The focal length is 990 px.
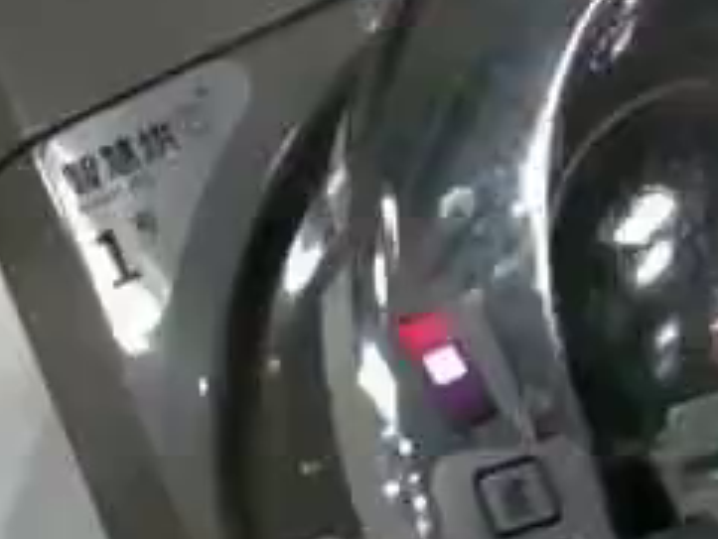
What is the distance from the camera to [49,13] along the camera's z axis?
0.568 metres

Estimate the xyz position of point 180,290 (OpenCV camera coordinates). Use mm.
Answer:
(-97, 11, 529)

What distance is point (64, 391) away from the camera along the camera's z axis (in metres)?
0.530

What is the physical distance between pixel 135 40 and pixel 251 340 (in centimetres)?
18.9

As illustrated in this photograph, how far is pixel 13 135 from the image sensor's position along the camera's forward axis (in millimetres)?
549

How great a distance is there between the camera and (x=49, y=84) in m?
0.556

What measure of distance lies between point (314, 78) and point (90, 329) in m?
0.187

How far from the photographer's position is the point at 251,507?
51.4cm

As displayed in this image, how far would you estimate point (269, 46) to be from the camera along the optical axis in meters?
0.571

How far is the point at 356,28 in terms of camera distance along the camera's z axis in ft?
1.903

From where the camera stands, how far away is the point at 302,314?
53.2 cm

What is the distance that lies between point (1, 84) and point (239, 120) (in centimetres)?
14.3

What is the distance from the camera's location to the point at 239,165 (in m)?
0.550

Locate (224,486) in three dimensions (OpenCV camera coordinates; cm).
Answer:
(-7.0, 11.4, 50.7)

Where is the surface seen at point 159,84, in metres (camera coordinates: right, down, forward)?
(-0.115, -0.106, 0.561)

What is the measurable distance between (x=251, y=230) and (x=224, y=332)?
0.190 ft
